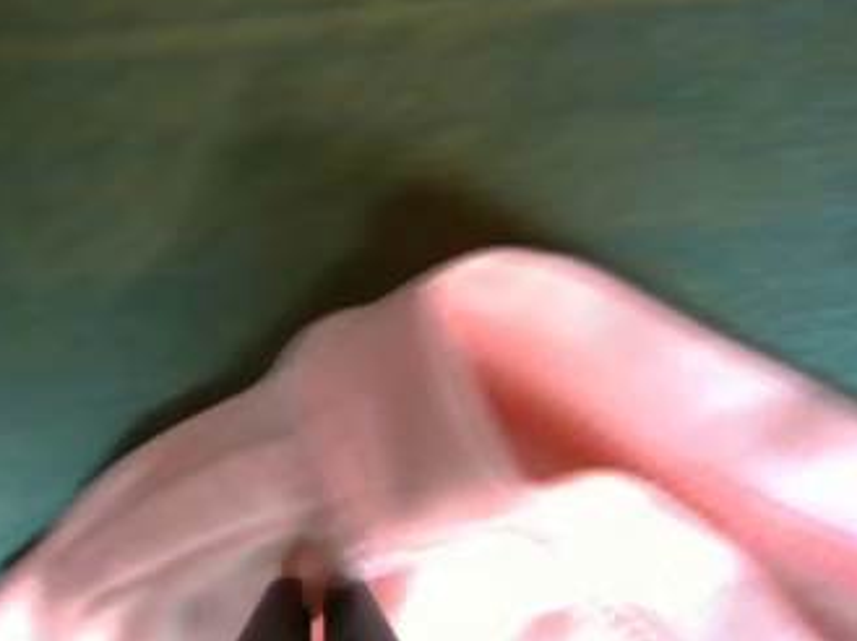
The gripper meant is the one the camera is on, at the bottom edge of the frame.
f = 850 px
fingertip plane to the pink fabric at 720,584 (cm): 1
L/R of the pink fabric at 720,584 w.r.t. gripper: right
